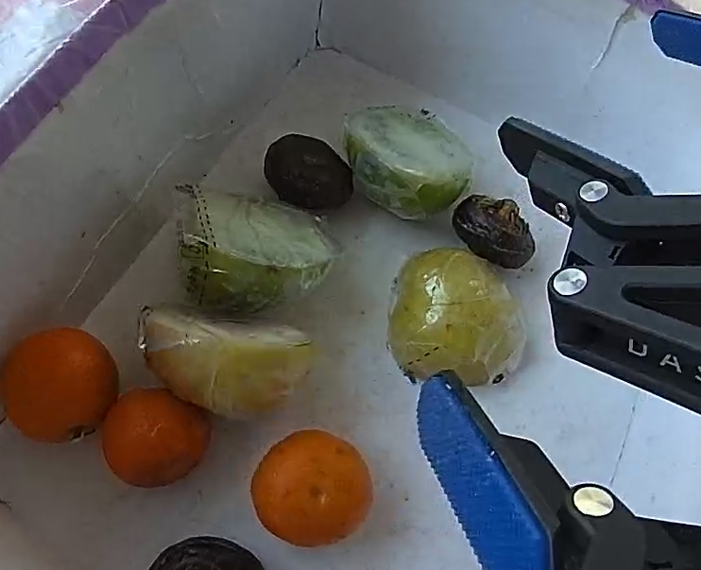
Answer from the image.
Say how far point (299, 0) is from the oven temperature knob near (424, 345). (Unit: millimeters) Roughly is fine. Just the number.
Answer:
not in view
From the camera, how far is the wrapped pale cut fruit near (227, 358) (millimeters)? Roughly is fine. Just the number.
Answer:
182
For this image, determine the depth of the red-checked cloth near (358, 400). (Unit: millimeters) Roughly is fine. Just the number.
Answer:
red-checked cloth not visible
